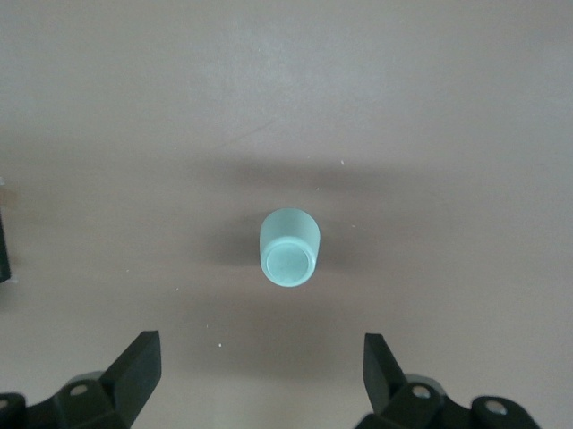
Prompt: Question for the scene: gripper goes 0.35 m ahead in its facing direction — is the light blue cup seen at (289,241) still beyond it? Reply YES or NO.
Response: NO

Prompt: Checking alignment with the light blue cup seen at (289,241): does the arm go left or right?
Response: Right

